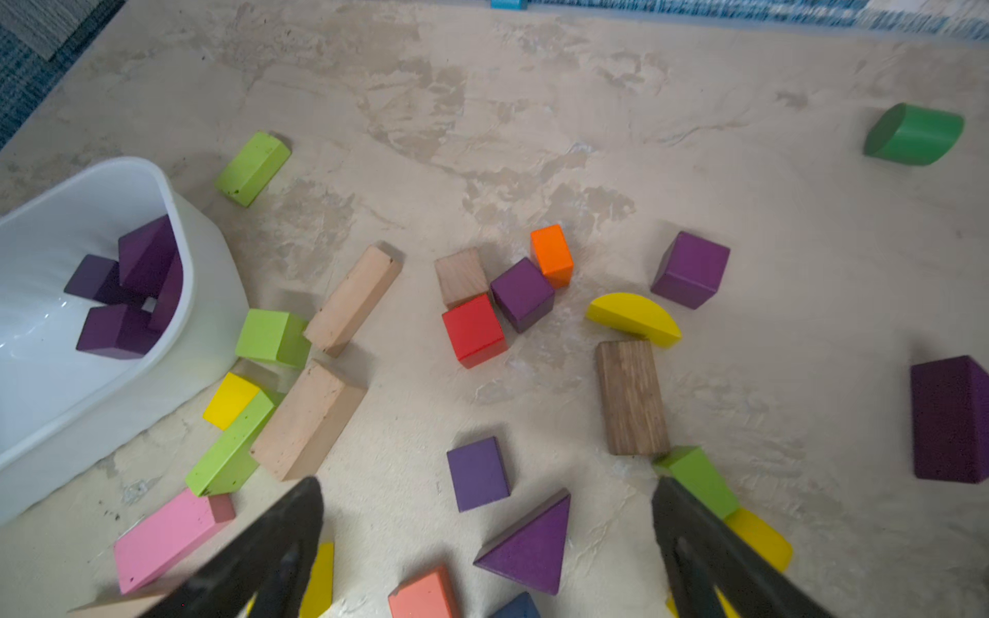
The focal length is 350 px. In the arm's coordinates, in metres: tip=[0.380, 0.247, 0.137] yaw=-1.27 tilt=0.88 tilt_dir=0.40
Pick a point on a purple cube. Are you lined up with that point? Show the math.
Purple cube: pixel (477, 474)
Spot straight below the gripper: (516, 485)
Offset right in the picture: about -0.021 m
Offset up in the picture: about 0.006 m
Picture right, in the arm's axes = (cos(yaw), sin(yaw)) = (cos(-1.27), sin(-1.27)) = (0.296, -0.955)
Picture up, in the arm's axes = (-sin(yaw), cos(yaw)) = (0.955, 0.296)
Move = offset right * picture right + offset up * picture up = -0.021 * (0.296, -0.955) + 0.006 * (0.955, 0.296) = (0.000, 0.022) m
Target = tip + move = (0.380, 0.247) + (0.000, 0.022) = (0.380, 0.269) m
Distance to move = sqrt(0.000^2 + 0.022^2) = 0.022 m
Lined up (within 0.02 m)? 0.022 >= 0.02, so no
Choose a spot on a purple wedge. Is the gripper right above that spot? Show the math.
Purple wedge: pixel (529, 546)
Spot straight below the gripper: (516, 485)
Offset right in the picture: about 0.007 m
Offset up in the picture: about -0.024 m
Picture right, in the arm's axes = (cos(yaw), sin(yaw)) = (cos(-1.27), sin(-1.27)) = (0.296, -0.955)
Picture up, in the arm's axes = (-sin(yaw), cos(yaw)) = (0.955, 0.296)
Move = offset right * picture right + offset up * picture up = 0.007 * (0.296, -0.955) + (-0.024) * (0.955, 0.296) = (-0.021, -0.014) m
Target = tip + move = (0.380, 0.247) + (-0.021, -0.014) = (0.359, 0.233) m
Distance to move = sqrt((-0.021)^2 + (-0.014)^2) = 0.025 m
Lined up (within 0.02 m)? 0.025 >= 0.02, so no
